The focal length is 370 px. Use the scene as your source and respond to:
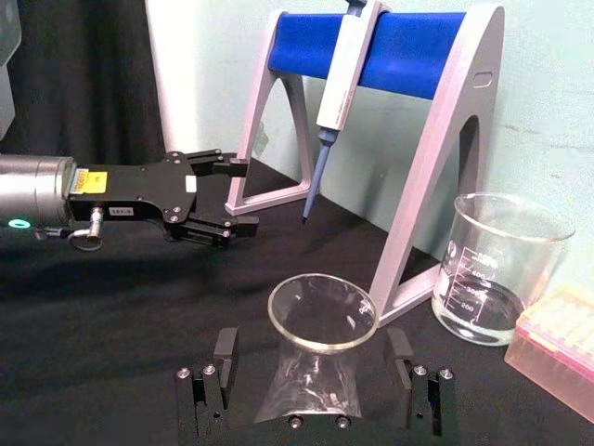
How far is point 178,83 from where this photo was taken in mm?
943

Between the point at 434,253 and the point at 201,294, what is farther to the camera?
the point at 434,253

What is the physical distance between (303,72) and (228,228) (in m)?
0.232

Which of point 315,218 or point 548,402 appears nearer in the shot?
point 548,402

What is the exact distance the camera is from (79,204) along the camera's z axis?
11.06 inches

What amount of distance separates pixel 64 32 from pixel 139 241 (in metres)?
0.582

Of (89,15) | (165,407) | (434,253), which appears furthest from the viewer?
(89,15)

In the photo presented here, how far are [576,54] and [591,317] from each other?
217mm

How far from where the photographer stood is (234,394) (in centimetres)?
27.6

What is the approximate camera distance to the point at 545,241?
0.275 metres

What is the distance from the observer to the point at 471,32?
0.879 feet

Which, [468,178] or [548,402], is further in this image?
[468,178]

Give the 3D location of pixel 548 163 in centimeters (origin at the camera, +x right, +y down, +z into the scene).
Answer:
(23.6, -5.5, 33.6)

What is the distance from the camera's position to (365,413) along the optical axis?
27.0cm

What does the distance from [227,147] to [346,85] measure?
58.4 cm

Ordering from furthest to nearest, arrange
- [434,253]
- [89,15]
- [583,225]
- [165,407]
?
[89,15] → [434,253] → [583,225] → [165,407]

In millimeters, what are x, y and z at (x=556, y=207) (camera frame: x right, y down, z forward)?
(246, -15, 340)

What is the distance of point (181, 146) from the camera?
102.0 cm

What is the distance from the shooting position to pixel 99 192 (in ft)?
0.936

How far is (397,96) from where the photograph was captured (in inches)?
18.05

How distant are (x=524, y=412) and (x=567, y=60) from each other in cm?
28.8

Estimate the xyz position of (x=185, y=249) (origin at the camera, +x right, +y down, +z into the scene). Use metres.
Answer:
(-0.135, 0.032, 0.450)

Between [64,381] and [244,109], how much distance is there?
2.039ft
